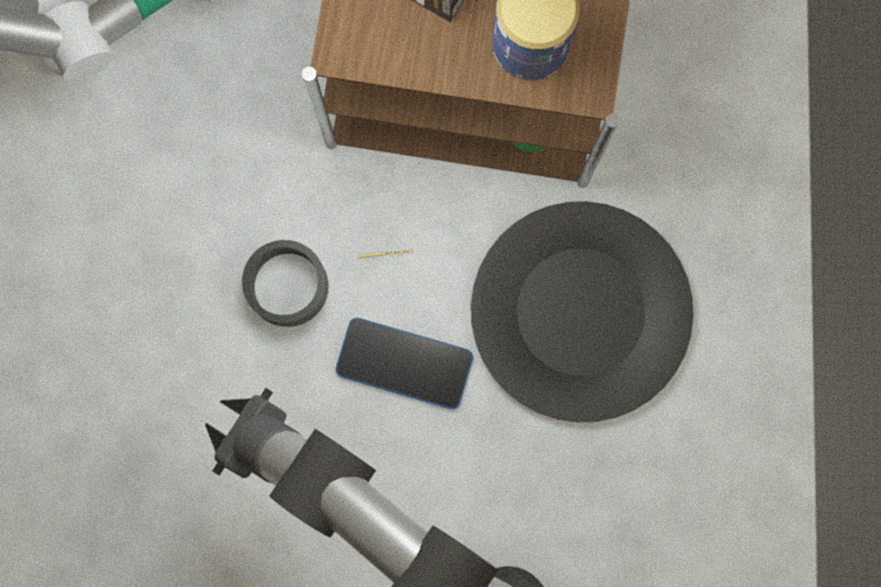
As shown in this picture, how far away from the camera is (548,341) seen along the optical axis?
1649 millimetres

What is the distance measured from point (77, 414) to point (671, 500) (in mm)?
676

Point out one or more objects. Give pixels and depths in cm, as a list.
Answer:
- phone (404, 363): 164.1 cm

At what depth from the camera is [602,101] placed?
4.562 feet

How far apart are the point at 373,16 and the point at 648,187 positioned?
43.5cm

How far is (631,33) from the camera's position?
170.0 cm

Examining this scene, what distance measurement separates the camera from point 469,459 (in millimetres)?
1635

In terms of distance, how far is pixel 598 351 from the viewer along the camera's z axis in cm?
164.7

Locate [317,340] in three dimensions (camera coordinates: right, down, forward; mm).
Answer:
(-140, 54, 1653)

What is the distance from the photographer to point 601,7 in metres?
1.403

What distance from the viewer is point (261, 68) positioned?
169.4 cm

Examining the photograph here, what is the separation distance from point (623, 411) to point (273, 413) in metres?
0.423

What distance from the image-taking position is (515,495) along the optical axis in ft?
5.348

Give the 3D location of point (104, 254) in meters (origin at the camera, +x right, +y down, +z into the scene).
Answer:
(-0.386, -0.045, 1.665)

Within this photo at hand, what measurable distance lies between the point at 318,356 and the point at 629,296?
0.360m
